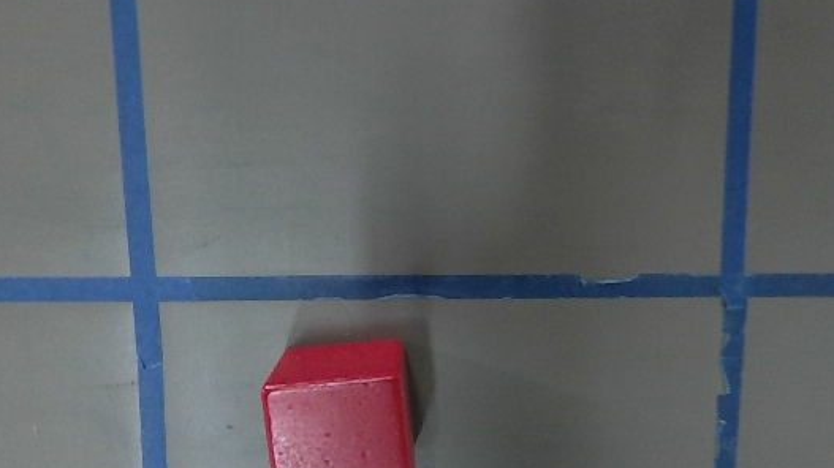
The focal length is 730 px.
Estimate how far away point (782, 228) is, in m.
0.294
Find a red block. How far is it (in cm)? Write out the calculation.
Pixel: (336, 400)
Edges: (267, 433), (411, 421)
Span in the image = sqrt((411 - 267)**2 + (433 - 421)**2) = 144 px
Actual span ~ 4.9 cm
Depth = focal length * actual span / span in the image = 730 * 4.9 / 144 = 24.8 cm
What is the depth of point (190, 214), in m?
0.286
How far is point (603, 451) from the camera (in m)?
0.307
